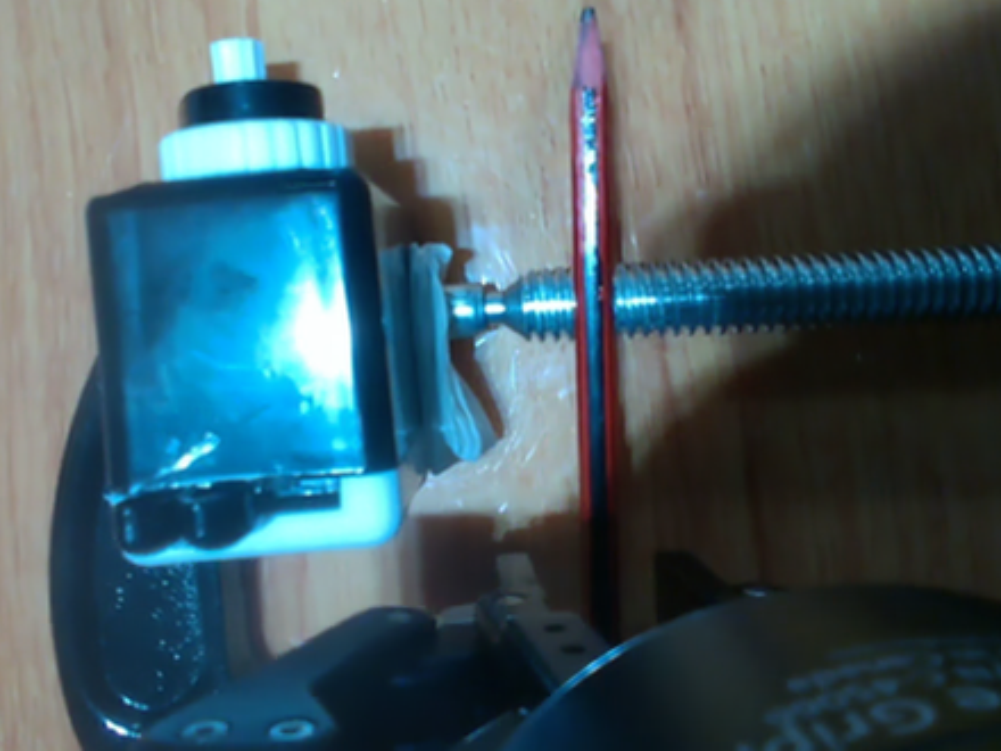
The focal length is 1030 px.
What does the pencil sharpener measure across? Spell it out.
Four centimetres.
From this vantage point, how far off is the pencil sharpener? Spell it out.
Fifteen centimetres.
